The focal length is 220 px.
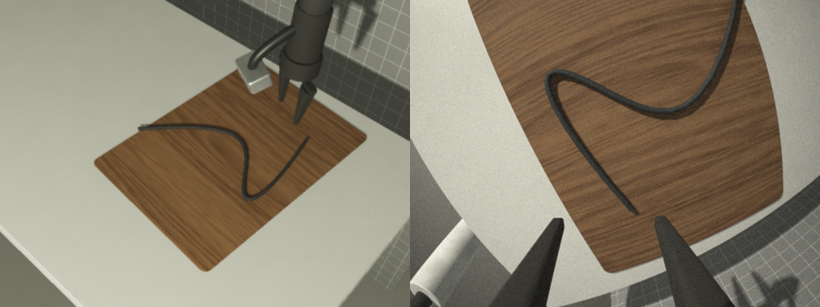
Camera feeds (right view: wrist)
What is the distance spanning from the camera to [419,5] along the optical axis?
0.505 ft

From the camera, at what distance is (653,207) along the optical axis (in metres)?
0.245

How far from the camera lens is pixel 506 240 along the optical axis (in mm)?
251

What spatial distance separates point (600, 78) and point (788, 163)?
26.9 centimetres

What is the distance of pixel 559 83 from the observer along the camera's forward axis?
0.656 ft

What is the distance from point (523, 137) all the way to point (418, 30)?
0.667 ft

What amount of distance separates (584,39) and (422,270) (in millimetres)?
518

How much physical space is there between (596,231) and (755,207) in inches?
8.48

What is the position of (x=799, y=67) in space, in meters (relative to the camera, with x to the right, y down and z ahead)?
(0.242, -0.116, 0.207)

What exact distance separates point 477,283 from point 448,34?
2000 millimetres

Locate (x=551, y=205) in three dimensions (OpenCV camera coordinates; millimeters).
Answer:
(-72, 59, 240)

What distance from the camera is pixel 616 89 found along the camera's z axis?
205 millimetres

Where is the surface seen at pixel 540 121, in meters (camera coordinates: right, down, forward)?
(-0.073, -0.032, 0.209)

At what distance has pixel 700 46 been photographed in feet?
0.644

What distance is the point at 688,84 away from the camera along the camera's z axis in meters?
0.207

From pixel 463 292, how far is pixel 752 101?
242.3 cm

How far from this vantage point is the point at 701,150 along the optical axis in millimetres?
228

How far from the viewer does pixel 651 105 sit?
0.212 m
